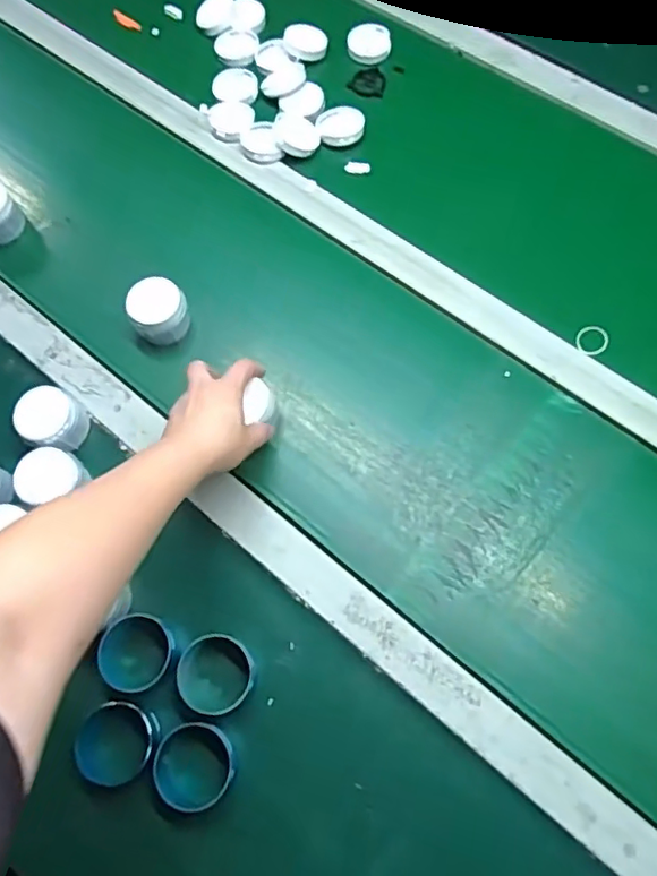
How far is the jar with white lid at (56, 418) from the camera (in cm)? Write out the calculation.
Edges: (11, 418), (90, 418)
Physical size ≈ 8.6 cm
Size in pixels = 90 - 11 = 79 px
Focal length ≈ 640 px
Distance = focal length × physical size / size in pixels = 640 × 8.6 / 79 = 69.7 cm
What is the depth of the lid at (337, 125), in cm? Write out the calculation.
Edges: (315, 125), (365, 125)
Physical size ≈ 6.7 cm
Size in pixels = 365 - 315 = 50 px
Distance = focal length × physical size / size in pixels = 640 × 6.7 / 50 = 85.8 cm
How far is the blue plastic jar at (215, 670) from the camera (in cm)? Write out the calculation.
Edges: (214, 633), (214, 718)
Physical size ≈ 8.1 cm
Size in pixels = 718 - 633 = 85 px
Distance = focal length × physical size / size in pixels = 640 × 8.1 / 85 = 61.0 cm
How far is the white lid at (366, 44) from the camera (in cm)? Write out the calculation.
Edges: (346, 45), (392, 45)
Physical size ≈ 6.5 cm
Size in pixels = 392 - 346 = 46 px
Distance = focal length × physical size / size in pixels = 640 × 6.5 / 46 = 90.4 cm
